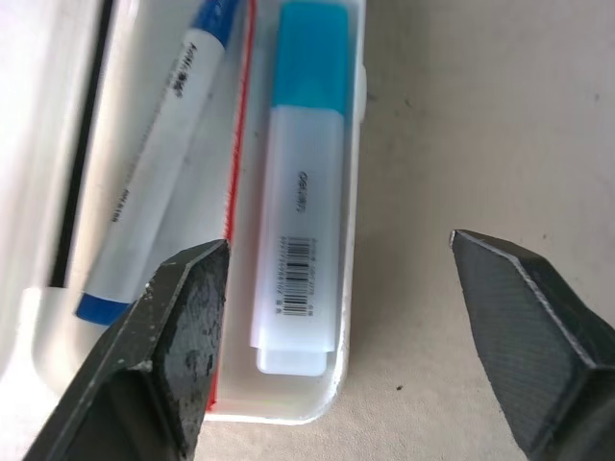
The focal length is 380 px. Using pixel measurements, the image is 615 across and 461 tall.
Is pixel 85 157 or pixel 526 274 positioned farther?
pixel 85 157

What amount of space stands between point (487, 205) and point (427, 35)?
0.068m

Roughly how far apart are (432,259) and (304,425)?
0.215 ft

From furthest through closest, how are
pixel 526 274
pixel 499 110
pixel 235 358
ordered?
pixel 499 110
pixel 235 358
pixel 526 274

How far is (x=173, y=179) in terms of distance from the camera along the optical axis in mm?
121

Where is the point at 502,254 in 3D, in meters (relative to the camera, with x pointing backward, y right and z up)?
(-0.078, 0.040, -0.005)

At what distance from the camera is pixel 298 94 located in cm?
11.9

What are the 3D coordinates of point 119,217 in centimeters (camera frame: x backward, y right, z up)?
(-11.5, -5.8, 0.4)

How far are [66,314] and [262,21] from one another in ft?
0.381

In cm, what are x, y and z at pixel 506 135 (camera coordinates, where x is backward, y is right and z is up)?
(-13.5, 7.1, 3.4)

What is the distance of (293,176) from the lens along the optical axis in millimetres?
118

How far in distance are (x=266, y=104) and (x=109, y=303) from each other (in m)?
0.081

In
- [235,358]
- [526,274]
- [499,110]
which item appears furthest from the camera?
[499,110]

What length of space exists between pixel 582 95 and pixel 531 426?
0.420ft

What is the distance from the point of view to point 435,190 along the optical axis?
5.08 inches

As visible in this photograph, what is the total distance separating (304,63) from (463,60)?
0.063 metres

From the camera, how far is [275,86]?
0.396ft

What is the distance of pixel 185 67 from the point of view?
0.419 ft

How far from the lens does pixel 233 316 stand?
11.5 cm

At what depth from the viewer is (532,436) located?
6.8 cm

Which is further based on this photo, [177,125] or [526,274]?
[177,125]

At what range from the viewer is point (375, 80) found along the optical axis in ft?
0.448

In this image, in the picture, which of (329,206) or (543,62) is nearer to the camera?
(329,206)
